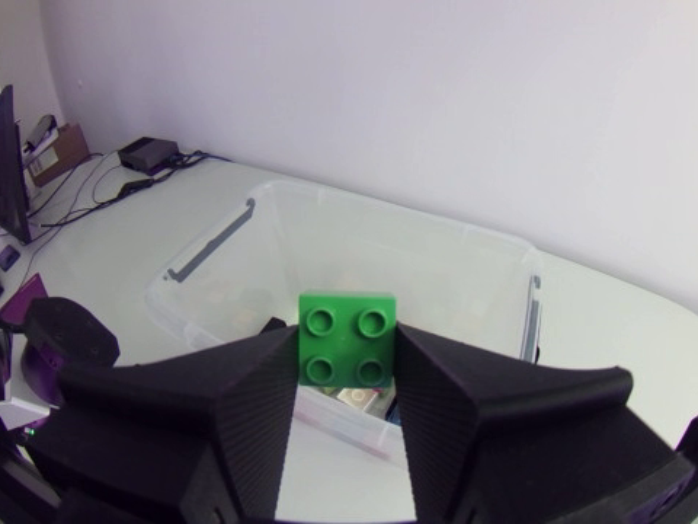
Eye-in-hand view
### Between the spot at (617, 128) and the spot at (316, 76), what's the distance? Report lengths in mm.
Approx. 504 millimetres.

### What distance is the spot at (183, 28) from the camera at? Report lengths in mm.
Approx. 588 millimetres.

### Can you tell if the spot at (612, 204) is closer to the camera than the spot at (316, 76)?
Yep.

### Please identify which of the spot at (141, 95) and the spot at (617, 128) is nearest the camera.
The spot at (617, 128).

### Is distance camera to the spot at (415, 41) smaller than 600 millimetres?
Yep.

